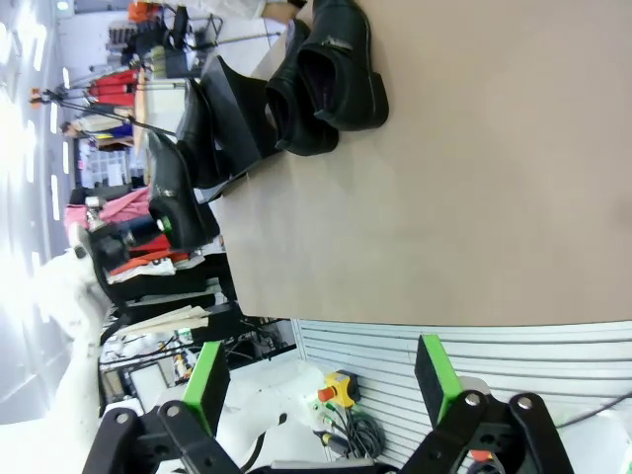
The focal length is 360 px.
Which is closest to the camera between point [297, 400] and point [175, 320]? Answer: Between point [297, 400] and point [175, 320], the lens is nearest to point [297, 400].
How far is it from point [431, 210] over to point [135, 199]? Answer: The Euclidean distance from point [431, 210] to point [135, 199] measures 1.93 meters.
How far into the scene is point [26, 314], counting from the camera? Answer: The depth of point [26, 314] is 3.18 meters.
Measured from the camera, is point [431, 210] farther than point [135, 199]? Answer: No
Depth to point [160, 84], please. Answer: From the viewpoint of this photo, point [160, 84] is 2.70 meters away.
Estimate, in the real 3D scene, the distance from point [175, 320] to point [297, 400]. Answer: Measured point to point, point [175, 320] and point [297, 400] are 1.38 meters apart.
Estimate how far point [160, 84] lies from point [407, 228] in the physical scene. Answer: distance from point [407, 228] to point [160, 84] is roughly 2.98 meters
